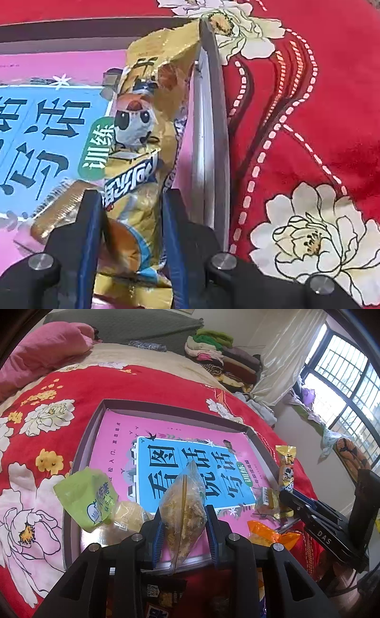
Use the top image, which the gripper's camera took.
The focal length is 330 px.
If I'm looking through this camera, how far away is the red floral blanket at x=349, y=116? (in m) 0.207 m
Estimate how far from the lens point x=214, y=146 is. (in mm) 179 mm
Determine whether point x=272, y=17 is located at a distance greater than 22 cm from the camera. yes
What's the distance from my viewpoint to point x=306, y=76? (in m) 0.235 m
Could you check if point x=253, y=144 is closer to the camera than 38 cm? yes
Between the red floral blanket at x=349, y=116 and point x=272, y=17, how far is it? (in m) 0.159 m
